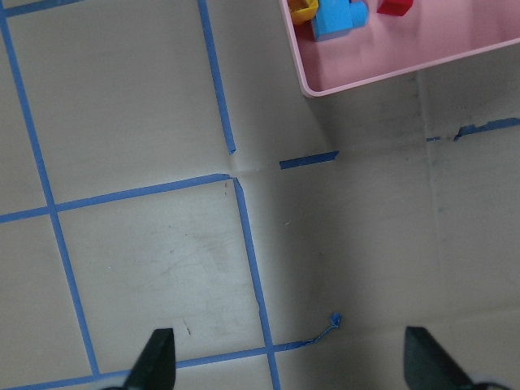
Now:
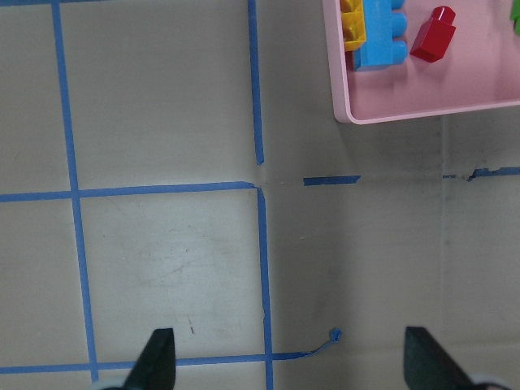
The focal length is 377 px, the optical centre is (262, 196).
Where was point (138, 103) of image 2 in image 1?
[99, 108]
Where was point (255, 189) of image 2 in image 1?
[231, 180]
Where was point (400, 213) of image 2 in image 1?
[385, 184]
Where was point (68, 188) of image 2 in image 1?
[45, 204]
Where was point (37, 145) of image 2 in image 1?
[8, 164]
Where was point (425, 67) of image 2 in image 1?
[393, 25]
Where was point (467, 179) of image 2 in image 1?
[453, 139]
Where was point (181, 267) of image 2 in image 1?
[168, 269]
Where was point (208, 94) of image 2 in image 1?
[168, 89]
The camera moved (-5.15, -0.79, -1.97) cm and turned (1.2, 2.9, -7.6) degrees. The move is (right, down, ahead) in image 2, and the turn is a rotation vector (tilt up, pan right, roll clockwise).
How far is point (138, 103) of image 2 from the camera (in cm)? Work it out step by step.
In image 1: (99, 108)
Lens distortion: small
Corrected for the turn = (99, 108) rotated by (-1.2, -2.9, 7.6) degrees = (90, 92)
Parallax in x = 90 - 138 = -48 px
Pixels from centre = 90 - 262 = -172 px
Depth = (focal length * move right - pixels from centre * move ahead) / parallax = (377 * (-5.15) - (-172) * (-1.97)) / (-48) = (-1941.55 - 338.84) / (-48) = -2280.39 / (-48) = 47.5 cm
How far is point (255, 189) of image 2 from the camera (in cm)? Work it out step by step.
In image 1: (231, 180)
Lens distortion: small
Corrected for the turn = (231, 180) rotated by (-1.2, -2.9, 7.6) degrees = (214, 183)
Parallax in x = 214 - 255 = -41 px
Pixels from centre = 214 - 262 = -48 px
Depth = (focal length * move right - pixels from centre * move ahead) / parallax = (377 * (-5.15) - (-48) * (-1.97)) / (-41) = (-1941.55 - 94.56) / (-41) = -2036.11 / (-41) = 49.7 cm
